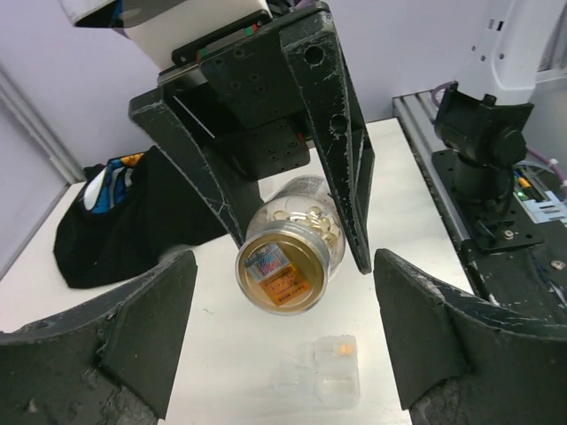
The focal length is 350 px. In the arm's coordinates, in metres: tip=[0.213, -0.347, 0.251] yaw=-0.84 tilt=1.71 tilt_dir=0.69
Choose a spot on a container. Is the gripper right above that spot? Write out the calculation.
Container: pixel (292, 251)
Going straight down, the gripper lands at: (283, 256)
Offset right in the image: about 0.006 m
Offset up in the image: about -0.005 m
Image right, in the arm's axes = (cos(yaw), sin(yaw)) = (cos(-0.84), sin(-0.84)) = (0.667, -0.745)
Image up, in the arm's axes = (-sin(yaw), cos(yaw)) = (0.745, 0.667)
Move = offset right * image right + offset up * image up = 0.006 * (0.667, -0.745) + (-0.005) * (0.745, 0.667) = (0.000, -0.008) m
Target = tip + move = (0.213, -0.347) + (0.000, -0.008) = (0.213, -0.355) m
Length of the move = sqrt(0.000^2 + (-0.008)^2) = 0.008 m
Lined up (within 0.02 m)? 0.008 < 0.02, so yes
